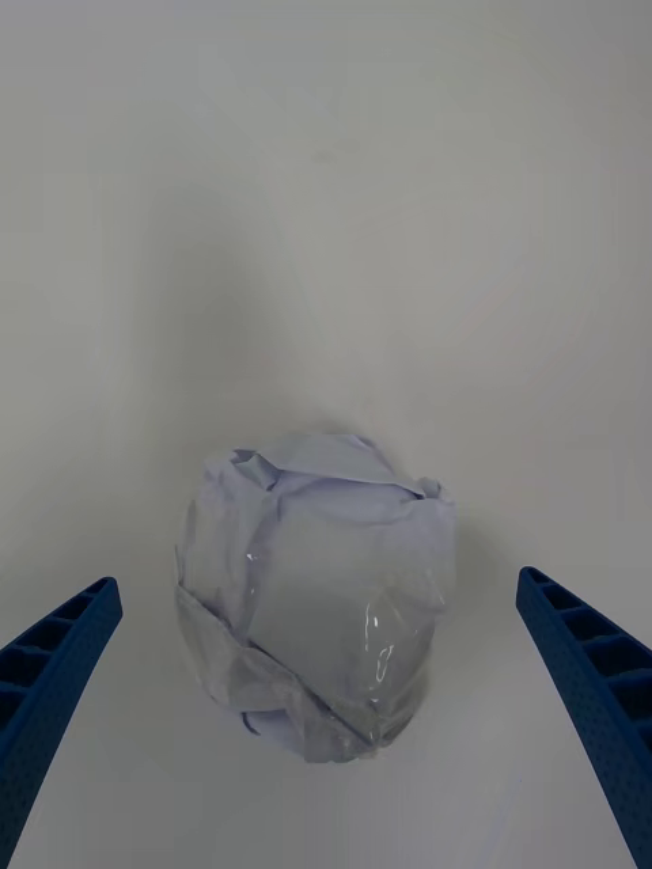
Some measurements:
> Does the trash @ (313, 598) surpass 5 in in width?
No
